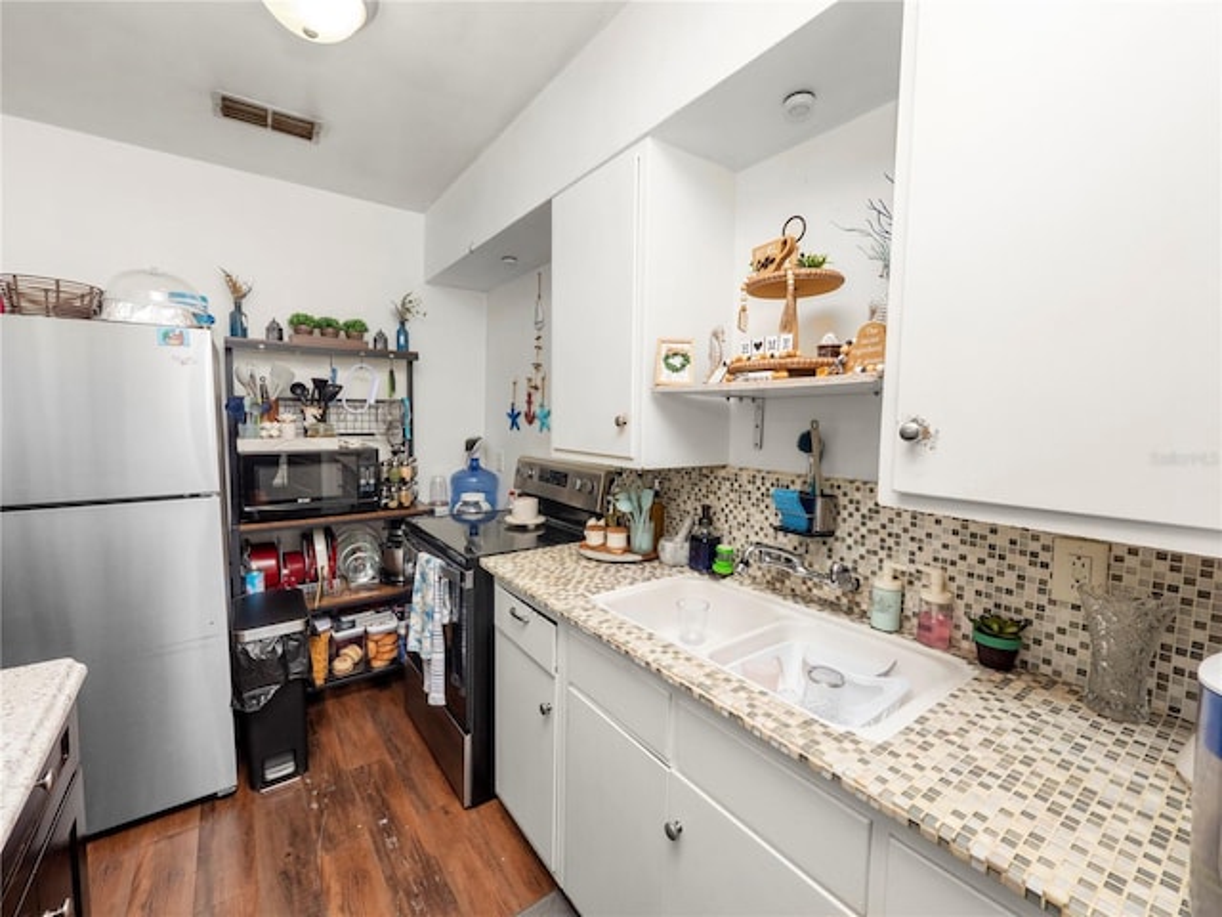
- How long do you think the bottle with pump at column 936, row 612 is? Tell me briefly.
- Somewhere around 0.17 metres.
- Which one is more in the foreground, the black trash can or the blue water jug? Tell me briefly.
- The black trash can, by the look of it.
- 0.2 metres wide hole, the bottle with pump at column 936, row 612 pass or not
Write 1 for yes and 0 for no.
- 1
